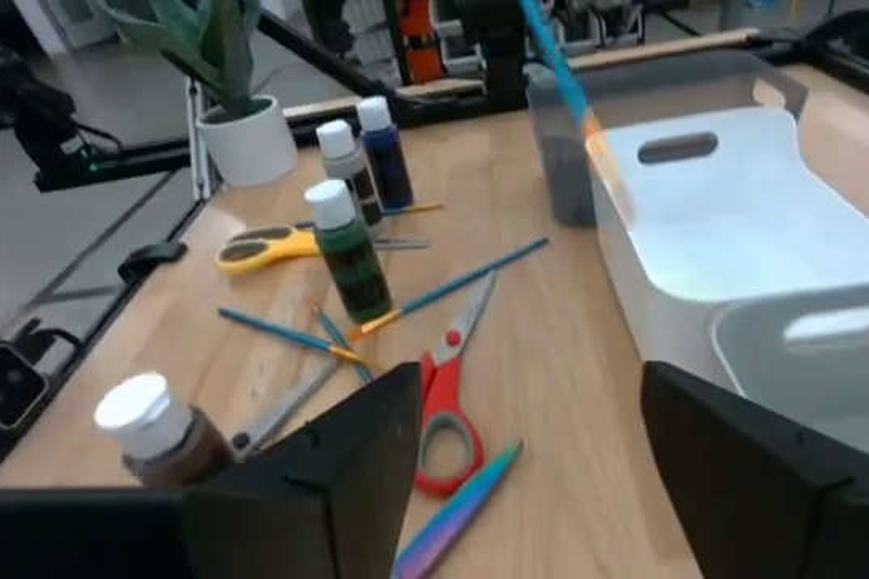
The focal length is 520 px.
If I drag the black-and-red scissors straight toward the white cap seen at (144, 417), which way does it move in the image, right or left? left
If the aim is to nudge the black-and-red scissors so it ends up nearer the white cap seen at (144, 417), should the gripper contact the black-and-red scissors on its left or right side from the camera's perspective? right
